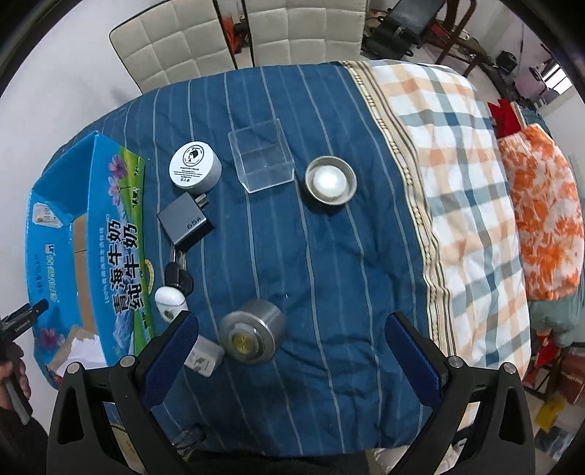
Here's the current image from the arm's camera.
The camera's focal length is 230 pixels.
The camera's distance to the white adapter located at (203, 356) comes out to 243 millimeters.
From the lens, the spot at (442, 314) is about 245 millimeters away.
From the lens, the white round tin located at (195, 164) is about 254 millimeters away.
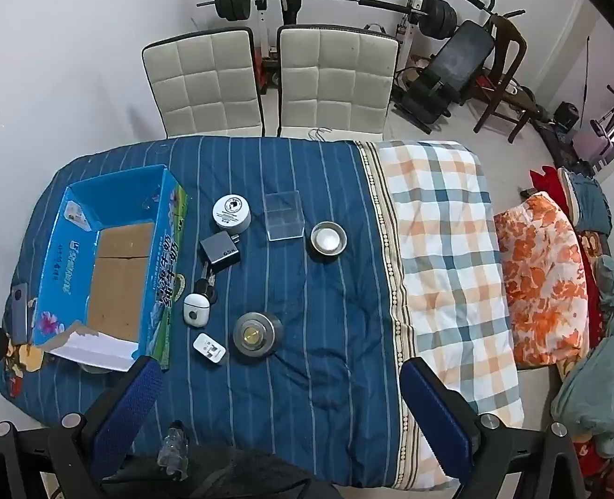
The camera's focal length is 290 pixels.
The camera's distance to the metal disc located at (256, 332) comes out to 418 millimeters.
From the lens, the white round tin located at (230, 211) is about 511 millimeters away.
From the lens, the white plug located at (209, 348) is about 398 millimeters away.
